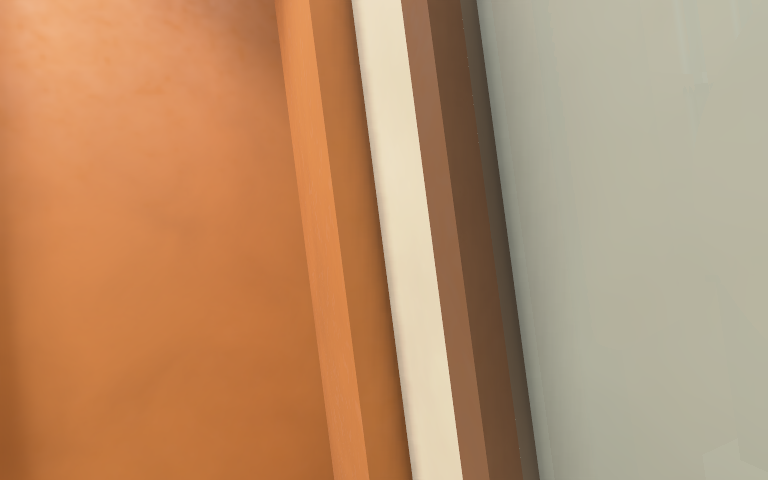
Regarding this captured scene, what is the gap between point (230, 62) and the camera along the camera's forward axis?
1123 millimetres

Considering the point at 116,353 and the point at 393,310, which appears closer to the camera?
the point at 393,310

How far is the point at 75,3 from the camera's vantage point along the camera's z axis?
1.00 metres

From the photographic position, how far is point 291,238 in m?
1.15

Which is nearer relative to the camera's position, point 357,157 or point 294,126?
point 357,157

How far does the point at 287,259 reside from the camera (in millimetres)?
1146

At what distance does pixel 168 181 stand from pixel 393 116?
972mm

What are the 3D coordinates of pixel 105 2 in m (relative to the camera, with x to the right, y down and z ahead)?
(-0.857, -0.731, 1.025)

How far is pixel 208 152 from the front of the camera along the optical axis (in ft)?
3.57

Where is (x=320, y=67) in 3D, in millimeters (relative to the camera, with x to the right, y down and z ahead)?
(-86, -234, 451)

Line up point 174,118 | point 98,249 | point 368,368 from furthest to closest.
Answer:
point 174,118 > point 98,249 > point 368,368

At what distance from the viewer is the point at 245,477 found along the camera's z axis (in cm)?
107.5

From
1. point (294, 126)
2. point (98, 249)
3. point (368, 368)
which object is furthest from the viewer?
point (98, 249)

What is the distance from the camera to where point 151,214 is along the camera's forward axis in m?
1.03

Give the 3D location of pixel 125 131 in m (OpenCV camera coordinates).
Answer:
(-0.795, -0.334, 1.024)

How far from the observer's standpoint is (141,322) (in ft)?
3.32

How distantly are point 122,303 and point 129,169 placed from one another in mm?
408

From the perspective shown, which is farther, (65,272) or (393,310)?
(65,272)

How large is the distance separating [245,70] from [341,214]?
968 mm

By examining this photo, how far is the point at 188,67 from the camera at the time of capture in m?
1.08

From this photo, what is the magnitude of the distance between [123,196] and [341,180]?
0.93 meters

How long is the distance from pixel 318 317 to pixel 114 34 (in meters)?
1.07

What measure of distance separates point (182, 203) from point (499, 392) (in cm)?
113.4
